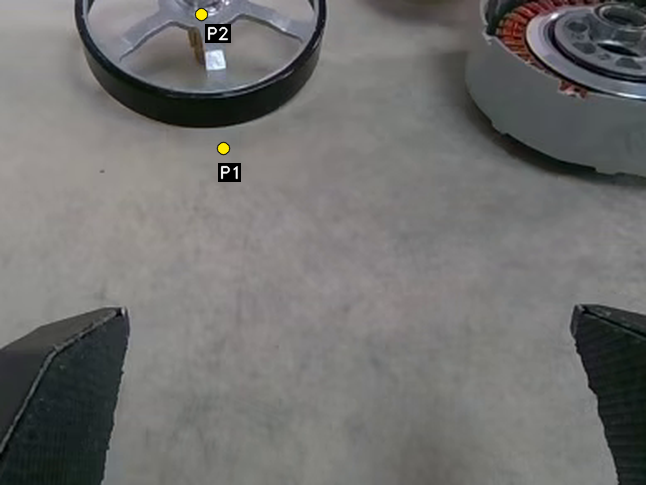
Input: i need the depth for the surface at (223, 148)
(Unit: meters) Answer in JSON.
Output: {"value_m": 0.189}
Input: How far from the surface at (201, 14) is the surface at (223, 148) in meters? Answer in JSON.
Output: {"value_m": 0.044}
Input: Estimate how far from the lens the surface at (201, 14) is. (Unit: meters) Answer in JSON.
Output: {"value_m": 0.198}
